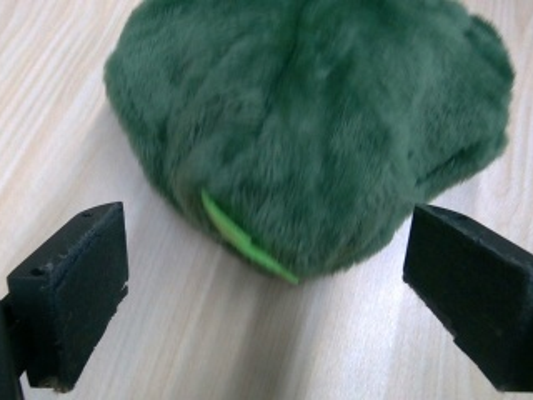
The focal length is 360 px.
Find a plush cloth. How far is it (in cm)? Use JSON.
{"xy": [312, 110], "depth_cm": 10.0}
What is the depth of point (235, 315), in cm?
14.8
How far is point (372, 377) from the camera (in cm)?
14.1
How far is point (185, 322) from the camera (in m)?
0.147
